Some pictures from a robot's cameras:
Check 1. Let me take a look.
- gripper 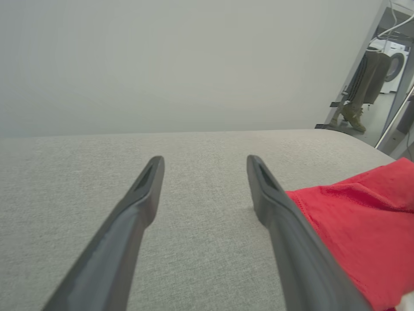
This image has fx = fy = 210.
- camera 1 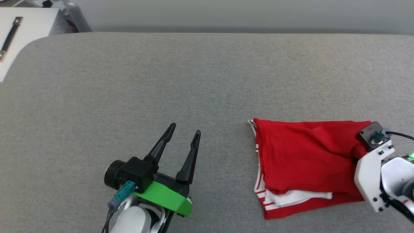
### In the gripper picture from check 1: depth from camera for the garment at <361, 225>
27.7 centimetres

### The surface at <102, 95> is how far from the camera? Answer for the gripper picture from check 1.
55.9 centimetres

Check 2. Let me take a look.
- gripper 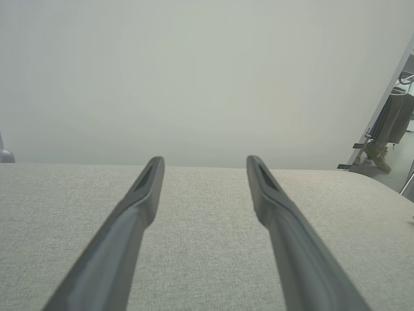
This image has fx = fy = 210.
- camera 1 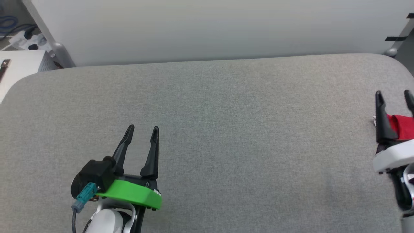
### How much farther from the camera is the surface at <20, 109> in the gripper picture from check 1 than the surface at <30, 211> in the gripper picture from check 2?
25.1 centimetres

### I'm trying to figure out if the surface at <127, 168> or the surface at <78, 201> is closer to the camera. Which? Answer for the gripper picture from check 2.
The surface at <78, 201>

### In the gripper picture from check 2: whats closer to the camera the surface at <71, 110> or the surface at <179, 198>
The surface at <179, 198>

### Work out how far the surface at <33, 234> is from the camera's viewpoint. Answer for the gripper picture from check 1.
19.6 centimetres

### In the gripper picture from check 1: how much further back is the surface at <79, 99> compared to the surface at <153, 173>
45.9 centimetres

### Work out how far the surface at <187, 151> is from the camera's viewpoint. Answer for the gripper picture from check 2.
69.6 centimetres

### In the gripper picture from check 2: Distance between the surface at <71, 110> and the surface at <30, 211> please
38.6 centimetres

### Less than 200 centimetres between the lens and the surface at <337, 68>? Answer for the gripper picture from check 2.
Yes

